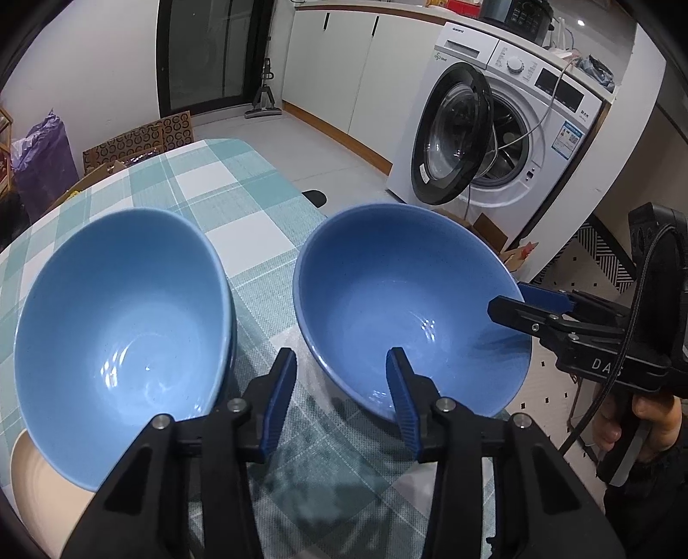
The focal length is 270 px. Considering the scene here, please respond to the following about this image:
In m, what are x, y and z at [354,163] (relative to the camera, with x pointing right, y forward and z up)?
(0.066, 1.288, 0.645)

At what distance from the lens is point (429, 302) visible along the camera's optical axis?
225 mm

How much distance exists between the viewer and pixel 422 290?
0.227 meters

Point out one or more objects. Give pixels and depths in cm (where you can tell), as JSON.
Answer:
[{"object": "washing machine", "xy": [529, 129], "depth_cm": 56.0}, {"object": "cream plate", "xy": [39, 486]}, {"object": "checked tablecloth", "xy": [241, 202], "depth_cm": 29.6}, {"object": "darker blue bowl", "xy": [387, 301], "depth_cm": 22.4}]

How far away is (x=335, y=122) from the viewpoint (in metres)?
1.328

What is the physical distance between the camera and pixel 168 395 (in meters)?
0.148

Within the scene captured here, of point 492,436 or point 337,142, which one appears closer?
point 492,436

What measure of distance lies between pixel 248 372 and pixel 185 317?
0.063 meters

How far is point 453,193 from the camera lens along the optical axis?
609 millimetres

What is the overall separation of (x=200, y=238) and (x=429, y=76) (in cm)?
101.3

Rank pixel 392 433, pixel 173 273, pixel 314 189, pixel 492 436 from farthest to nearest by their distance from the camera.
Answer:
1. pixel 314 189
2. pixel 392 433
3. pixel 173 273
4. pixel 492 436

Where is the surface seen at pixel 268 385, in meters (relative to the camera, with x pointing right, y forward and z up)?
(-0.026, 0.084, -0.034)

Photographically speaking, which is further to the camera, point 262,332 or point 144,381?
point 262,332

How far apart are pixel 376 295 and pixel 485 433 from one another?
16.4cm

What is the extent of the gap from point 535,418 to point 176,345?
3.304 ft

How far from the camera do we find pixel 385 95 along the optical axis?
38.88 inches

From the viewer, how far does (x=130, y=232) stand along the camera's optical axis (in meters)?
0.136

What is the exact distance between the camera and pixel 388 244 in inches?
8.51
